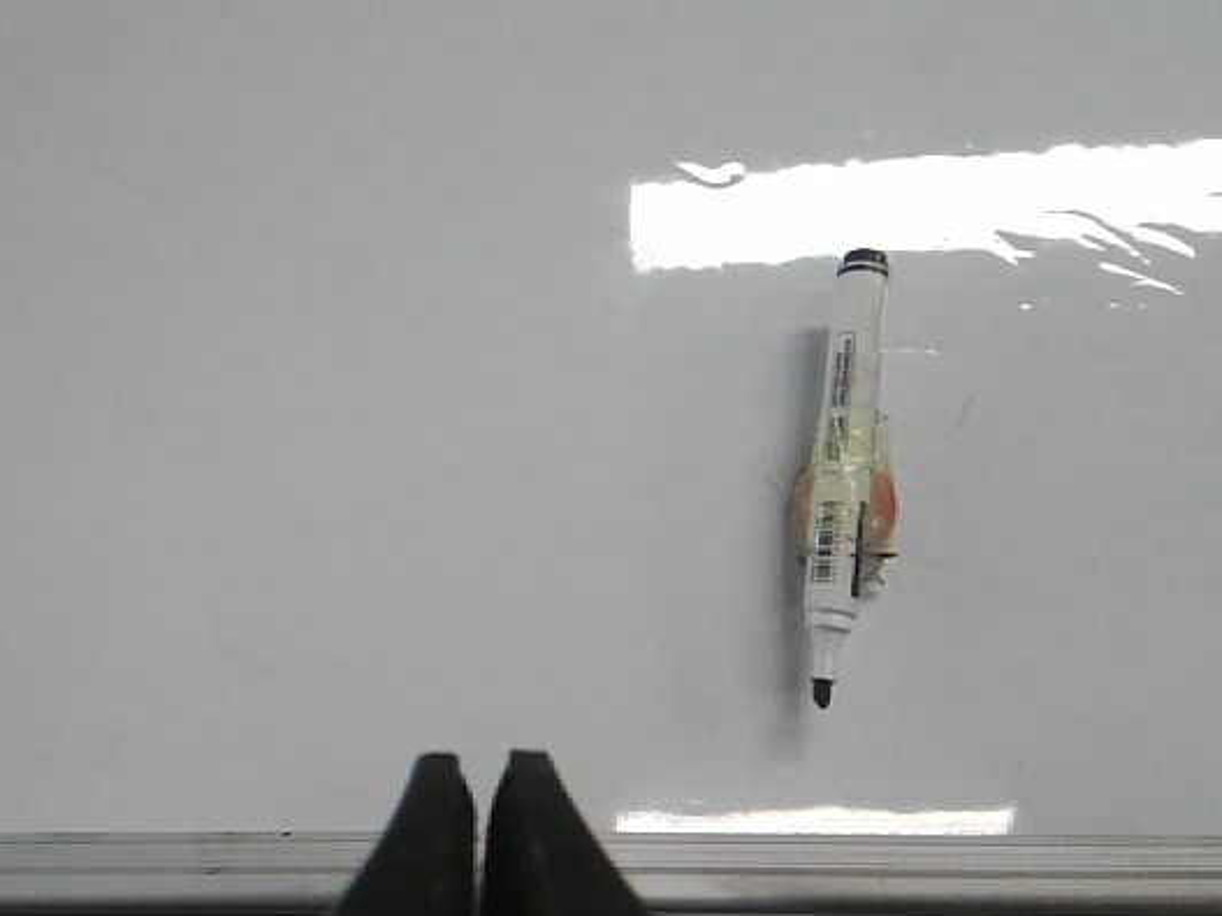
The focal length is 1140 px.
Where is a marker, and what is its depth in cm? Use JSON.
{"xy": [842, 476], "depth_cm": 32.2}
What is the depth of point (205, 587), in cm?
34.4
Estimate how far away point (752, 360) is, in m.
0.364
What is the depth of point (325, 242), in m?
0.384
